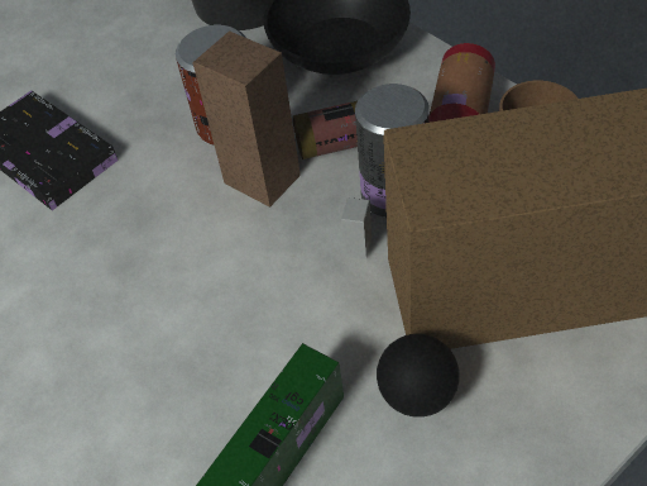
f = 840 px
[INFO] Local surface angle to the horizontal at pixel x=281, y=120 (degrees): 90
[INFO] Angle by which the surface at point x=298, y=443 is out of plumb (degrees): 0
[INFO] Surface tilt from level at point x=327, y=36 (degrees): 0
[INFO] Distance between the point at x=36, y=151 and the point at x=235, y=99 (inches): 11
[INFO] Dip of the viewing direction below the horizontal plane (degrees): 52
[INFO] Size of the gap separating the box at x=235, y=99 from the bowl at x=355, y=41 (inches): 4
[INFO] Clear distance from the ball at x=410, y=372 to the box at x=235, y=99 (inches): 9
